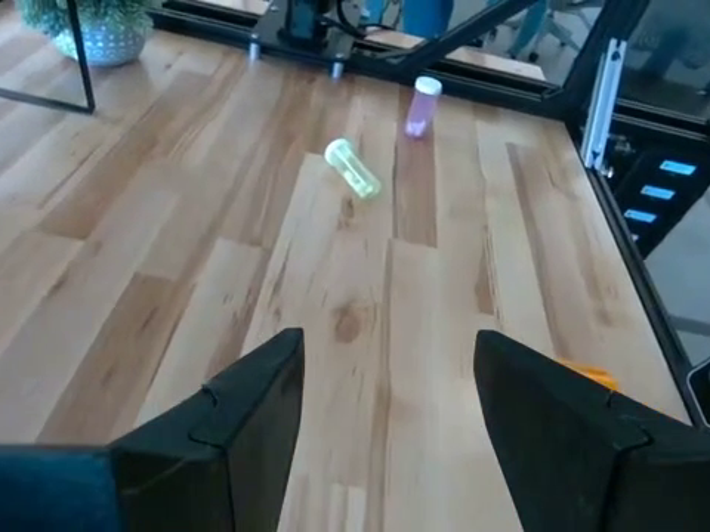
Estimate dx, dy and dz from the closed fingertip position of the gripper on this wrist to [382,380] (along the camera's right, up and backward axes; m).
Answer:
(0.007, -0.054, -0.200)

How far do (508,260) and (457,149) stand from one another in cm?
17.1

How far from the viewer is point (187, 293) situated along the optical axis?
0.329 metres

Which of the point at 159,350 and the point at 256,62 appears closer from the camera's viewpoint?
the point at 159,350

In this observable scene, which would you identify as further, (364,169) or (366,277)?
(364,169)

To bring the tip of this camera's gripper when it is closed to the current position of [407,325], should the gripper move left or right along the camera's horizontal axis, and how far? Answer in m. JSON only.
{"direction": "right", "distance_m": 0.028}

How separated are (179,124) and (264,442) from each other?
45.7 cm

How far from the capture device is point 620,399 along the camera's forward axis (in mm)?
72

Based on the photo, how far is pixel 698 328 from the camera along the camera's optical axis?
1560 millimetres

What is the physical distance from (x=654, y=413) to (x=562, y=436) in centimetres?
1.3

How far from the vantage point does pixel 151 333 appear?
0.302 m

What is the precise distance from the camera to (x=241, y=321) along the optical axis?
322 millimetres

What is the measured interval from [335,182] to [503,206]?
16.9cm

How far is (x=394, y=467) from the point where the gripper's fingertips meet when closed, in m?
0.188

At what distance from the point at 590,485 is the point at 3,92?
0.566m

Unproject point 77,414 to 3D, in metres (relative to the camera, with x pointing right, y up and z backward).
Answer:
(-0.151, -0.081, -0.258)

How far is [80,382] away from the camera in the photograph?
271 mm

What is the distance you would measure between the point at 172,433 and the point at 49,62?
58.3cm

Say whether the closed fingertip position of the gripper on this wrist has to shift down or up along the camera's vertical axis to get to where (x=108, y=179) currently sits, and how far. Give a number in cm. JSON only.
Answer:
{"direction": "up", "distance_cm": 9.1}

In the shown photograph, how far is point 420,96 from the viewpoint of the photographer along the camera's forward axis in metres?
0.500

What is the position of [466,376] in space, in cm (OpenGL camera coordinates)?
(7.6, -7.5, -32.5)

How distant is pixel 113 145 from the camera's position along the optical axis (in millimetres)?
426

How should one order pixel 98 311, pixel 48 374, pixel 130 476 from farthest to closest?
1. pixel 98 311
2. pixel 48 374
3. pixel 130 476

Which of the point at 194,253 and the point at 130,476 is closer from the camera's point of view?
the point at 130,476

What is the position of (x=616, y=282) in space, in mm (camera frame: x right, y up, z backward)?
(232, -15, -423)

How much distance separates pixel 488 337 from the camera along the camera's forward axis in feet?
0.333

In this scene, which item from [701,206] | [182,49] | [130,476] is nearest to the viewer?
[130,476]
